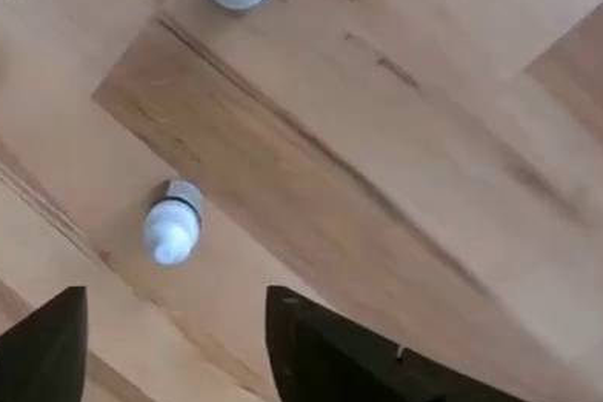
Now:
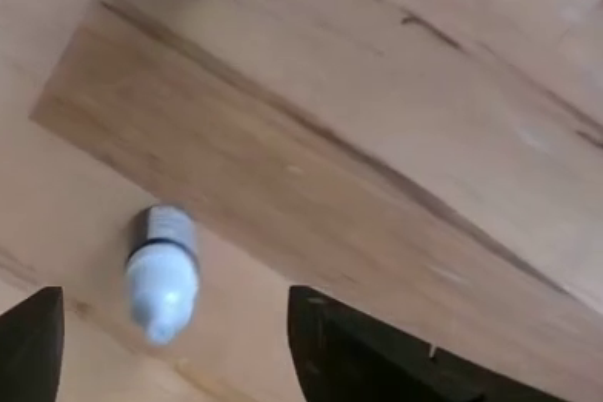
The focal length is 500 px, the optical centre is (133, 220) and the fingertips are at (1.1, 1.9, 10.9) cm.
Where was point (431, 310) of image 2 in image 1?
[385, 299]
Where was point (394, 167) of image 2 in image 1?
[363, 173]
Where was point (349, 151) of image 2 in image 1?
[330, 157]
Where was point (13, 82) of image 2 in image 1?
[83, 69]
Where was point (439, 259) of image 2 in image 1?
[394, 257]
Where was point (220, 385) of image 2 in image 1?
[205, 338]
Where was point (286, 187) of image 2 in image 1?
[278, 177]
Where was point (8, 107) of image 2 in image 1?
[77, 87]
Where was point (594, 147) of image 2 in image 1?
[521, 180]
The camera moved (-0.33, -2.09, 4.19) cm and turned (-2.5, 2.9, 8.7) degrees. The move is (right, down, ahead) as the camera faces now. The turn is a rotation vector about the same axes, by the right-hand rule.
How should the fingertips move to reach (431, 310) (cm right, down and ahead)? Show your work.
Same point in image 1: (385, 299)
Lens distortion: small
Corrected for the turn = (385, 299) rotated by (2.5, -2.9, -8.7) degrees = (360, 239)
Disparity in x = 360 - 431 = -71 px
Pixels from centre = 360 - 133 = 227 px
Depth = (focal length * move right - pixels from centre * move ahead) / disparity = (500 * (-0.33) - 227 * 4.19) / (-71) = (-165 - 951.13) / (-71) = -1116.13 / (-71) = 15.7 cm
Right of the camera = (x - centre x) * depth / focal length = (431 - 133) * 15.7 / 500 = 9.4 cm
Down from the camera = (y - centre y) * depth / focal length = (310 - 220) * 15.7 / 500 = 2.8 cm
From the fingertips = (right, down, depth) - fingertips = (9.4, 2.8, 15.7) - (1.1, 1.9, 10.9) = (8.3, 0.9, 4.8) cm
Between the fingers? no
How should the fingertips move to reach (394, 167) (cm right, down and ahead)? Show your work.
Same point in image 1: (363, 173)
Lens distortion: small
Corrected for the turn = (363, 173) rotated by (2.5, -2.9, -8.7) degrees = (323, 120)
Disparity in x = 323 - 394 = -71 px
Pixels from centre = 323 - 133 = 190 px
Depth = (focal length * move right - pixels from centre * move ahead) / disparity = (500 * (-0.33) - 190 * 4.19) / (-71) = (-165 - 796.1) / (-71) = -961.1 / (-71) = 13.5 cm
Right of the camera = (x - centre x) * depth / focal length = (394 - 133) * 13.5 / 500 = 7.0 cm
Down from the camera = (y - centre y) * depth / focal length = (167 - 220) * 13.5 / 500 = -1.4 cm
From the fingertips = (right, down, depth) - fingertips = (7.0, -1.4, 13.5) - (1.1, 1.9, 10.9) = (5.9, -3.3, 2.6) cm
Between the fingers? no
